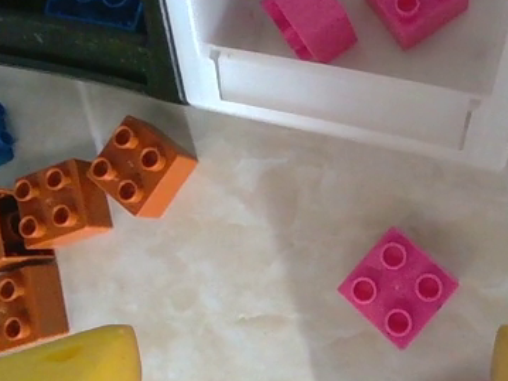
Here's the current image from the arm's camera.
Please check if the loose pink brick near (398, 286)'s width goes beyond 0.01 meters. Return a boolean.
true
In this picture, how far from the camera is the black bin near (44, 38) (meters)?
The camera is 0.227 meters from the black bin near (44, 38).
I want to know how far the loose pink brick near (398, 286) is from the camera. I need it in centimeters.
It's about 20.0 centimeters away.
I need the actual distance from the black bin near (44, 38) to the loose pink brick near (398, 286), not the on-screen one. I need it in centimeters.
Close to 17.2 centimeters.
